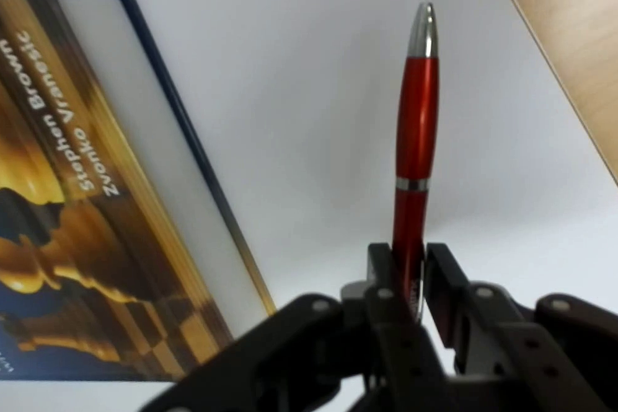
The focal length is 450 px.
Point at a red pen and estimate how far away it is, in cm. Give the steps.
Pixel: (418, 118)
Endpoints: (396, 158), (433, 161)
Size in pixels = √((433 − 396)² + (161 − 158)²) = 37 px
Actual size ≈ 1.2 cm
Distance from the camera = focal length × actual size / size in pixels = 450 × 1.2 / 37 = 14.6 cm
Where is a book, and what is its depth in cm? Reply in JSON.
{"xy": [66, 216], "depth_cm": 20.1}
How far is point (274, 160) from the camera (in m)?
0.203
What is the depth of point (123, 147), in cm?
17.5
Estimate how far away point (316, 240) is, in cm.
22.1
